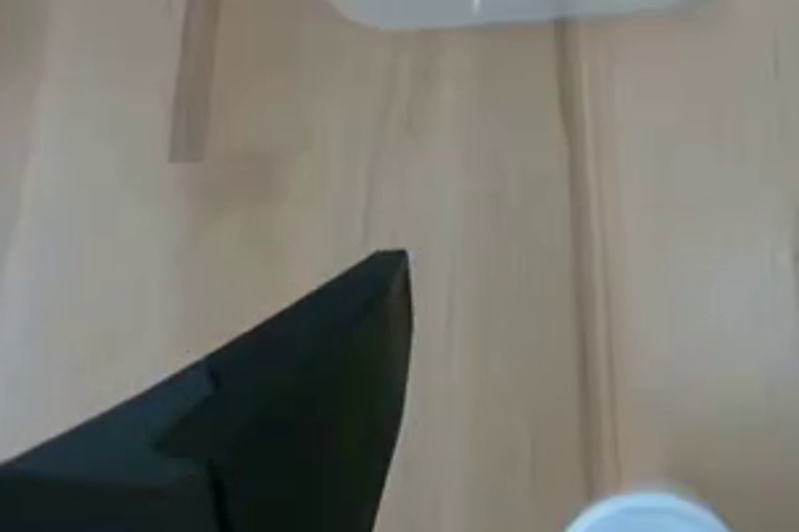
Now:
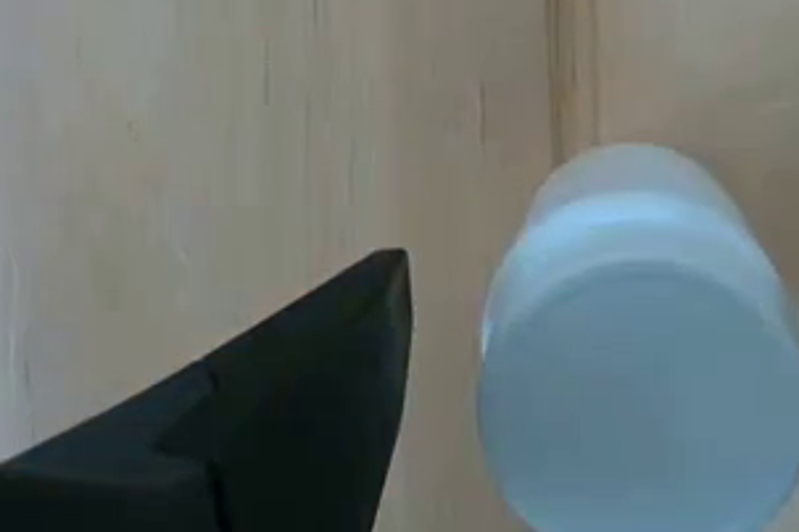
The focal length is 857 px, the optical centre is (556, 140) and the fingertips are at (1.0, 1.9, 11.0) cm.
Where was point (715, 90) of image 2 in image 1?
[703, 437]
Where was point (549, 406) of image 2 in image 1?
out of view
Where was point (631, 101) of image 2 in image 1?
[644, 446]
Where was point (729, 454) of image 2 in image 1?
out of view
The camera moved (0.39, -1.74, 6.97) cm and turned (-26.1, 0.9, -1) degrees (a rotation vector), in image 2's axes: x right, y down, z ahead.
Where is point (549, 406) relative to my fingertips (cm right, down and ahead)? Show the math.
Same point in image 1: out of view, so can't triangulate
Depth ≈ 9.1 cm
Right of the camera = (x − centre x) × depth / focal length = (549 − 556) × 9.1 / 857 = -0.1 cm
Down from the camera = (y − centre y) × depth / focal length = (406 − 140) × 9.1 / 857 = 2.8 cm
From the fingertips = (right, down, depth) − fingertips = (-0.1, 2.8, 9.1) − (1.0, 1.9, 11.0) = (-1.1, 0.9, -1.9) cm
Between the fingers? yes
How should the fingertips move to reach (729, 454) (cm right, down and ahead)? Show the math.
Same point in image 1: out of view, so can't triangulate
Depth ≈ 9.0 cm
Right of the camera = (x − centre x) × depth / focal length = (729 − 556) × 9.0 / 857 = 1.8 cm
Down from the camera = (y − centre y) × depth / focal length = (454 − 140) × 9.0 / 857 = 3.3 cm
From the fingertips = (right, down, depth) − fingertips = (1.8, 3.3, 9.0) − (1.0, 1.9, 11.0) = (0.8, 1.4, -2.0) cm
Between the fingers? yes
